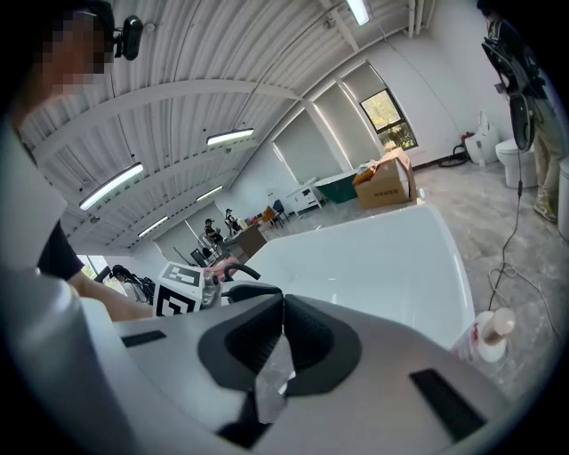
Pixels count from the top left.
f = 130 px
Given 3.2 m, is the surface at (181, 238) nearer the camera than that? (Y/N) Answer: N
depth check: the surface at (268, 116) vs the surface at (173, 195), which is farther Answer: surface at (173, 195)
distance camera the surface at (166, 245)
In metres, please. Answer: 4.26
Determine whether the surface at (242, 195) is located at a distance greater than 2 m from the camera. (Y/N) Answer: Y
